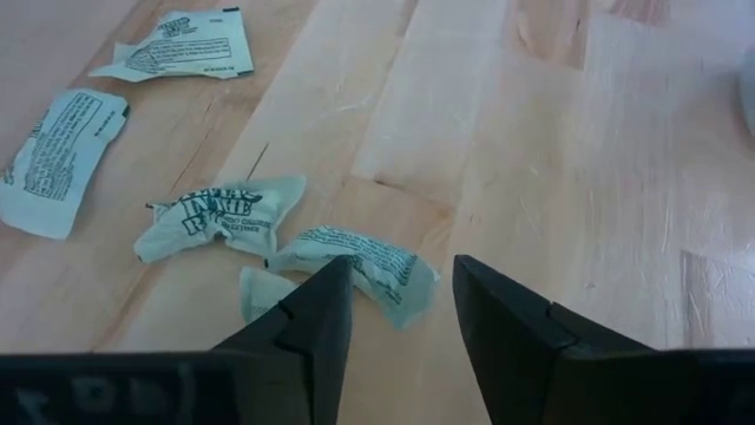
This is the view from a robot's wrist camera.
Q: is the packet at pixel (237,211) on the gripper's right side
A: no
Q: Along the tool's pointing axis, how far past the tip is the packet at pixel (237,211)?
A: Roughly 1.0 inches.
